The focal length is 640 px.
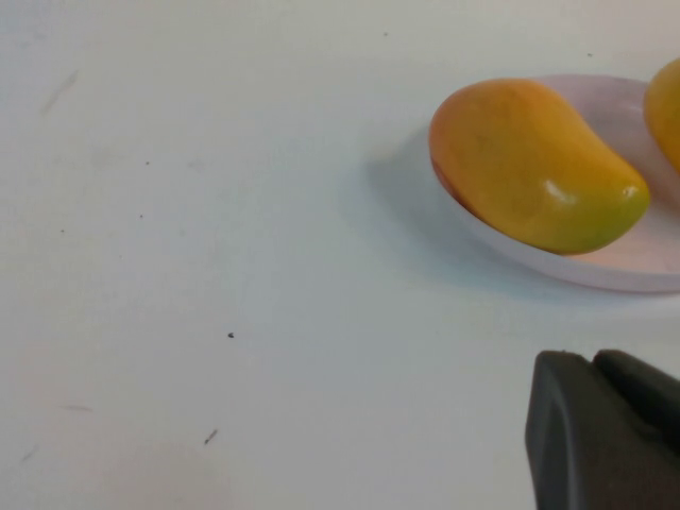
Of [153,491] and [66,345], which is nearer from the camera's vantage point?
[153,491]

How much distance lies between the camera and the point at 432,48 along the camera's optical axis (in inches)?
19.44

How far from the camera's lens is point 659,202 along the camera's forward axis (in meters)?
0.341

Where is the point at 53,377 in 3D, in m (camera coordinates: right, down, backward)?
(-0.117, 0.048, -0.269)

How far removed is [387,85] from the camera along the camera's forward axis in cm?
45.1

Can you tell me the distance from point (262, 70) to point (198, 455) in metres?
0.313

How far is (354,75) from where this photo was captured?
463 mm

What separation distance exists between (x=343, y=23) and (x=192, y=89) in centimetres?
15.4

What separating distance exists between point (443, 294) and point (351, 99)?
0.192 metres

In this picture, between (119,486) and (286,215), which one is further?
(286,215)

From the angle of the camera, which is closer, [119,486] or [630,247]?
[119,486]

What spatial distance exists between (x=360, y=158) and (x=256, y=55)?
160 millimetres

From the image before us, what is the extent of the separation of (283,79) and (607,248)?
25.6cm

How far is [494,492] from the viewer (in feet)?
0.744

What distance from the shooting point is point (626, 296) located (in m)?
0.294

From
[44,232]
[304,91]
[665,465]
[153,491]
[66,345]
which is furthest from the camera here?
[304,91]

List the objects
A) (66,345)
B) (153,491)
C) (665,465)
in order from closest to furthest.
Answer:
(665,465)
(153,491)
(66,345)

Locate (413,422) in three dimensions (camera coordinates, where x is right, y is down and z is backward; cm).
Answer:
(3.0, 6.2, -24.9)

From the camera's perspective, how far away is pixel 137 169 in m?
0.378

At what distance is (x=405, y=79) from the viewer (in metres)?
0.458

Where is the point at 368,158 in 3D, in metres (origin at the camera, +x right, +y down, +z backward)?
(0.019, -0.063, -0.384)

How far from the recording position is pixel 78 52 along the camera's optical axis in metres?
0.494

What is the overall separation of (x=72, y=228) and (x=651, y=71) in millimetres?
396
